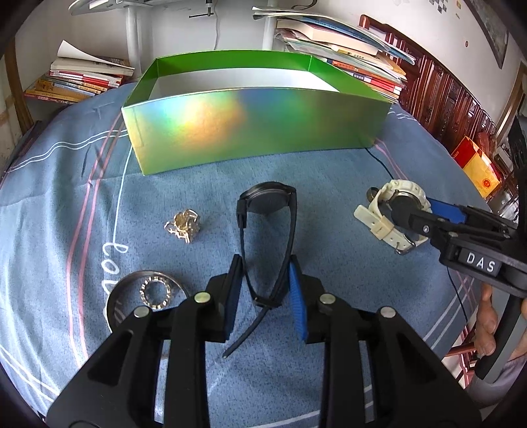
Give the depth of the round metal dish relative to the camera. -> Maybe 0.107 meters.
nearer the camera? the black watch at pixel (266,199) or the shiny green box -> the black watch
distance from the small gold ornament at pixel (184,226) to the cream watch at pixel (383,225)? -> The distance is about 0.147 meters.
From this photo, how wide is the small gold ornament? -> Just about 0.020 meters.
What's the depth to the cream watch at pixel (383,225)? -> The camera is 0.140 meters from the cream watch at pixel (383,225).
